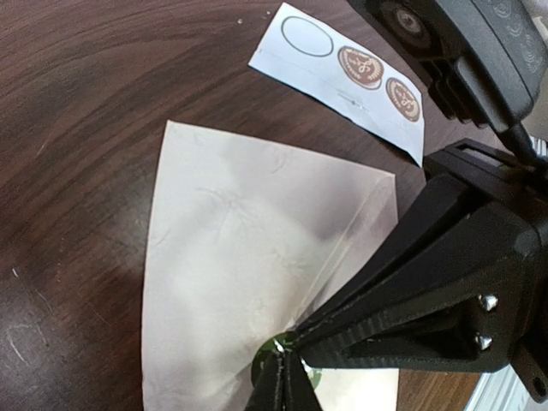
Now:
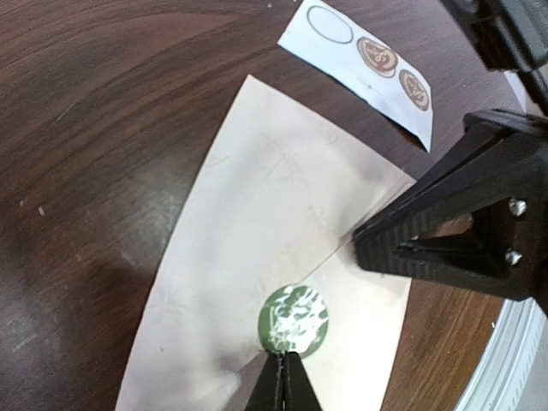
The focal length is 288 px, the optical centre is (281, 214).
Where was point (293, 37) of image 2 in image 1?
[266, 55]
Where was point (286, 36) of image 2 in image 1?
[258, 55]
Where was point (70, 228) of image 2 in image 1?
[44, 288]
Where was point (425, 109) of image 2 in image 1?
[415, 119]
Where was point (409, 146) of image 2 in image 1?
[399, 163]
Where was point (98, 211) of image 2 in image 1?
[68, 271]
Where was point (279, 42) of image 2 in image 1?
[250, 63]
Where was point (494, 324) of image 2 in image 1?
hidden
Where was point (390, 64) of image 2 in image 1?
[375, 74]
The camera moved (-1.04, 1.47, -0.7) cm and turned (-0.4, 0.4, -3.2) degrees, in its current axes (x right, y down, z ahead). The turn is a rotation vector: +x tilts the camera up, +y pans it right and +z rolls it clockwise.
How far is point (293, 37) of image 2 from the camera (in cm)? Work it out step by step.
Same point in image 1: (266, 55)
Lens distortion: too large to triangulate
Depth ≈ 13.4 cm
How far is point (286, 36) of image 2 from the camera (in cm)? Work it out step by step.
Same point in image 1: (258, 55)
Lens distortion: too large to triangulate
Depth ≈ 13.2 cm
